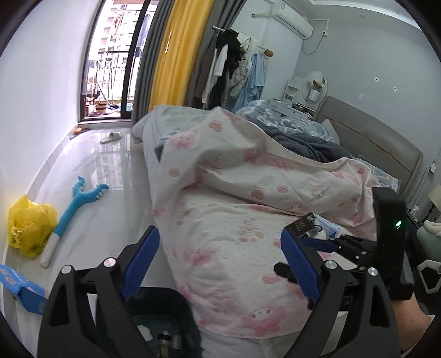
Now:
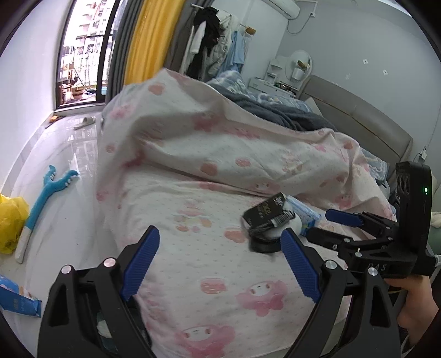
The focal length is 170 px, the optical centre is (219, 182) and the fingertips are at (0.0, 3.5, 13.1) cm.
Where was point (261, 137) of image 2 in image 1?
[294, 167]
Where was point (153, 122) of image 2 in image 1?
[214, 155]
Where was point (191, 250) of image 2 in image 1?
[252, 255]
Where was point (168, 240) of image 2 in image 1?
[234, 248]
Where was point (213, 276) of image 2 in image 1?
[270, 272]
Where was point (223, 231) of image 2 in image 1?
[272, 241]
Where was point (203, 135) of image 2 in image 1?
[251, 166]
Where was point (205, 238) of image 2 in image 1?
[261, 246]
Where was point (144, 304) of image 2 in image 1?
[207, 302]
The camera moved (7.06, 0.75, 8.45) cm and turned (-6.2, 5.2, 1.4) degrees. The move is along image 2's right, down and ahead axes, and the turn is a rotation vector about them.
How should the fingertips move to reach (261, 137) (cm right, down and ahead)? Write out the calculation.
In image 1: (294, 167)
Lens distortion: too large to triangulate
Depth ≈ 34.3 cm
Right of the camera ≈ 8.9 cm
Down from the camera ≈ -9.7 cm
From the fingertips = (right, down, depth) - fingertips = (8.9, -9.7, 34.3) - (0.0, 3.5, 13.1) = (8.9, -13.2, 21.2) cm
Between the fingers? no
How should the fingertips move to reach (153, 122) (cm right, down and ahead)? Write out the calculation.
In image 1: (214, 155)
Lens distortion: too large to triangulate
Depth ≈ 26.2 cm
Right of the camera ≈ -11.3 cm
Down from the camera ≈ -10.3 cm
From the fingertips = (right, down, depth) - fingertips = (-11.3, -10.3, 26.2) - (0.0, 3.5, 13.1) = (-11.3, -13.8, 13.1) cm
Between the fingers? no
